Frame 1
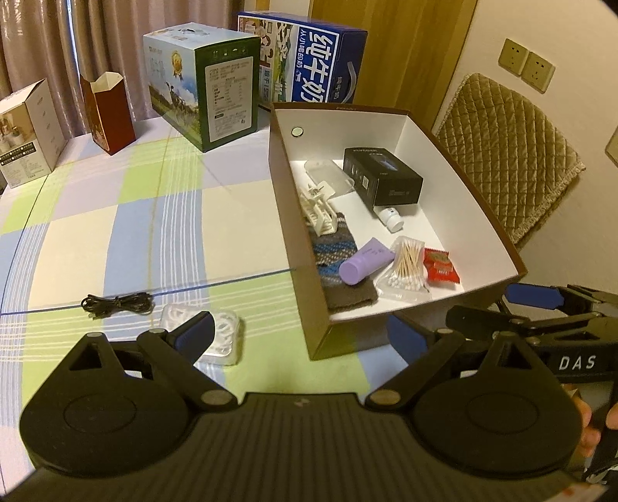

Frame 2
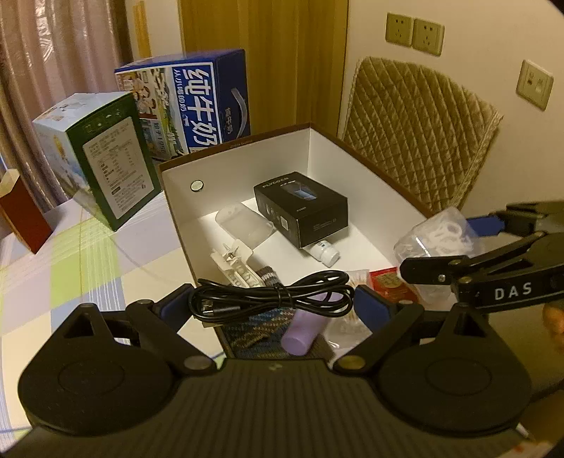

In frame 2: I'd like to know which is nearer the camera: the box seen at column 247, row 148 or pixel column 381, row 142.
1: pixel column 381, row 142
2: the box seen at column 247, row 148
2
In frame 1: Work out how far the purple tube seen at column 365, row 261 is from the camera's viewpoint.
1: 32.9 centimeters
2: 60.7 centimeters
1
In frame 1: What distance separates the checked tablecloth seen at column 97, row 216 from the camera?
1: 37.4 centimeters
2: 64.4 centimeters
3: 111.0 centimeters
1
